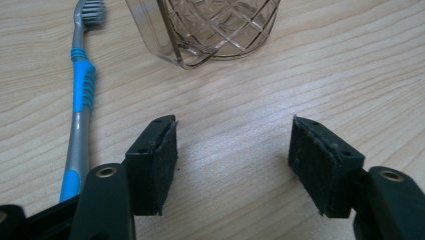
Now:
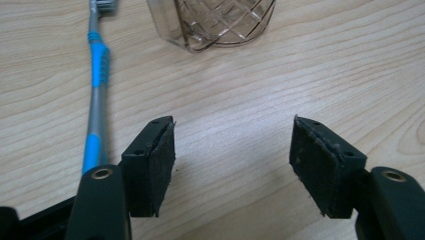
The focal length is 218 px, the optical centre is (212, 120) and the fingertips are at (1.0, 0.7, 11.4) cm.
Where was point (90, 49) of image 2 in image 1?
[73, 68]
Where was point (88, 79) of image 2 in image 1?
[70, 102]
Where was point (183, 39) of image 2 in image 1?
[175, 54]
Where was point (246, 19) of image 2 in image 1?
[245, 29]
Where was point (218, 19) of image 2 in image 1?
[214, 30]
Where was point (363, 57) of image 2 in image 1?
[377, 66]
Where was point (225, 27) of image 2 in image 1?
[222, 39]
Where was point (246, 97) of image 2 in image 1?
[248, 117]
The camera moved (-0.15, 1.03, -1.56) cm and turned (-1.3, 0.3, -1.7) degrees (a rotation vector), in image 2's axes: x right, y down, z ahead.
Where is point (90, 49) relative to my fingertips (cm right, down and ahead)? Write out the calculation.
Match in image 1: (73, 68)
Lens distortion: small
Corrected for the turn = (73, 68) rotated by (1.3, -0.3, 1.7) degrees = (72, 58)
Shift in x = 72 - 90 = -18 px
Pixels from centre = 72 - 212 = -140 px
Depth = (focal length * move right - pixels from centre * move ahead) / shift = (218 * (-0.15) - (-140) * (-1.56)) / (-18) = (-32.7 - 218.4) / (-18) = -251.1 / (-18) = 13.9 cm
Right of the camera = (x - centre x) * depth / focal length = (90 - 212) * 13.9 / 218 = -7.8 cm
Down from the camera = (y - centre y) * depth / focal length = (49 - 120) * 13.9 / 218 = -4.5 cm
Offset = (right, down, depth) - fingertips = (-7.8, -4.5, 13.9) - (1.0, 0.7, 11.4) = (-8.8, -5.2, 2.5) cm
Between the fingers? no
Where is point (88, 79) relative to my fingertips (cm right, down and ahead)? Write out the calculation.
Match in image 1: (70, 102)
Lens distortion: small
Corrected for the turn = (70, 102) rotated by (1.3, -0.3, 1.7) degrees = (69, 93)
Shift in x = 69 - 88 = -19 px
Pixels from centre = 69 - 212 = -143 px
Depth = (focal length * move right - pixels from centre * move ahead) / shift = (218 * (-0.15) - (-143) * (-1.56)) / (-19) = (-32.7 - 223.08) / (-19) = -255.78 / (-19) = 13.5 cm
Right of the camera = (x - centre x) * depth / focal length = (88 - 212) * 13.5 / 218 = -7.7 cm
Down from the camera = (y - centre y) * depth / focal length = (79 - 120) * 13.5 / 218 = -2.5 cm
Offset = (right, down, depth) - fingertips = (-7.7, -2.5, 13.5) - (1.0, 0.7, 11.4) = (-8.7, -3.2, 2.1) cm
Between the fingers? no
